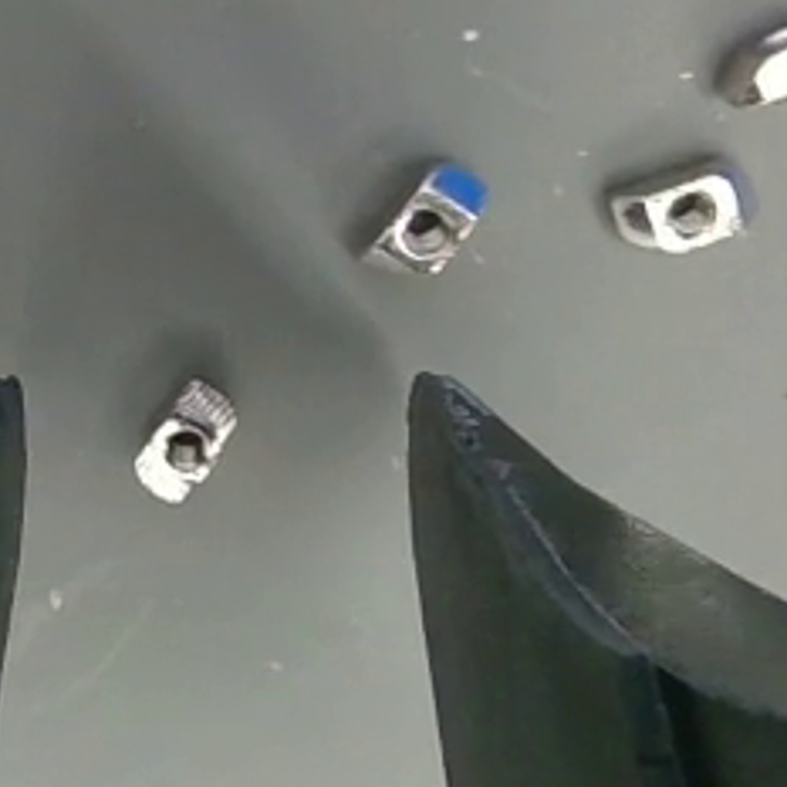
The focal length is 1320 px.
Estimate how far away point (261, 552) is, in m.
0.167
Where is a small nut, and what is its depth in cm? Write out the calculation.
Position in the image: (180, 450)
Edge pixels: (153, 494), (220, 393)
Apparent span = √((220 - 153)² + (494 - 393)²) = 121 px
Real span ≈ 1.5 cm
Depth = focal length · real span / apparent span = 1320 · 1.5 / 121 = 16.4 cm
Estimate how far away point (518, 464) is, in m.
0.113
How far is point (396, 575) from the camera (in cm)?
16.8
